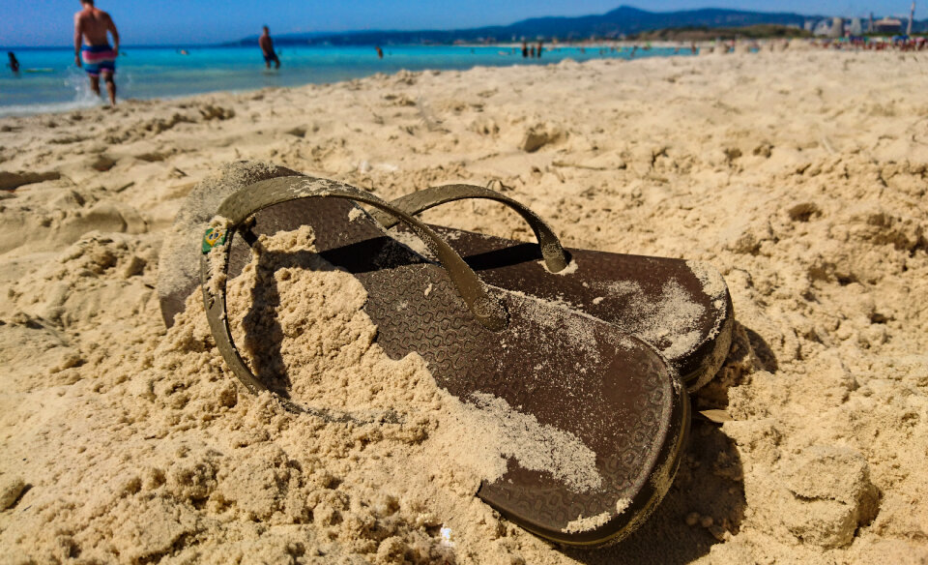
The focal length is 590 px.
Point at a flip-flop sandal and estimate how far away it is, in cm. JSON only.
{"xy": [584, 283], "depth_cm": 27.5}
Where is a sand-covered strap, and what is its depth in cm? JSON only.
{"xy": [313, 189], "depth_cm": 22.0}
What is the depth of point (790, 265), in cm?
34.5
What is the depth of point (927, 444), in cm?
22.6
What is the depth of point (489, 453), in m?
0.210
